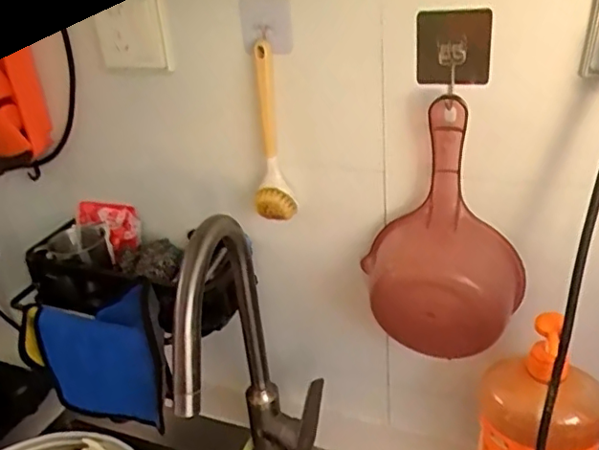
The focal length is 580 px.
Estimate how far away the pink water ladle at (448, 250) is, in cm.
57.7
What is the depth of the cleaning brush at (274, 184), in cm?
63.1
